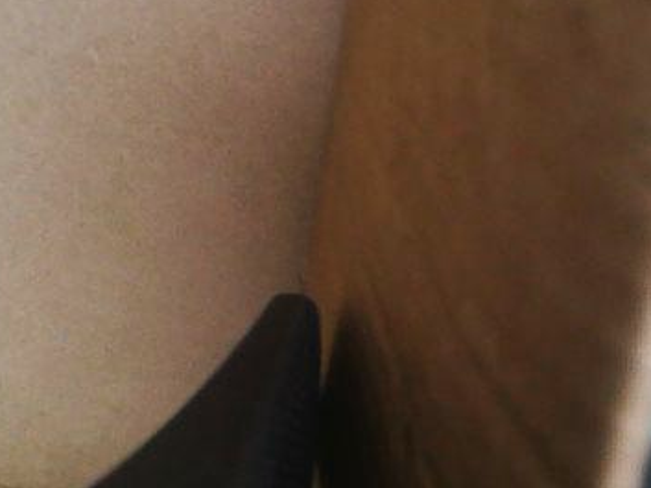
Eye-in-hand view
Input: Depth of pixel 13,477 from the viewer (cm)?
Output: about 18.7 centimetres
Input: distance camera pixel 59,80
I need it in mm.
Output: about 157 millimetres
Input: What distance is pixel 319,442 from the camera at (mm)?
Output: about 129 millimetres
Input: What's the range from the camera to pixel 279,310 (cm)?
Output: about 11.5 centimetres
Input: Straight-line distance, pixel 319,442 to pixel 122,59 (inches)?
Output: about 2.8 inches
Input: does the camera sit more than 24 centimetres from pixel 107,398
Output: no
